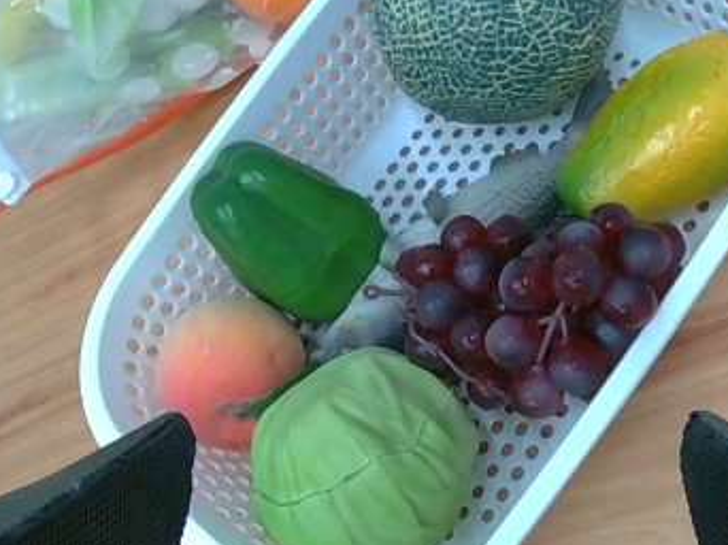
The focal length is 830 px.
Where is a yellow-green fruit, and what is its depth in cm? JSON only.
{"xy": [692, 118], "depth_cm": 34.4}
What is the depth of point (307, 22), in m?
0.41
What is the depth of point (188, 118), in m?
0.54
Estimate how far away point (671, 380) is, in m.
0.38
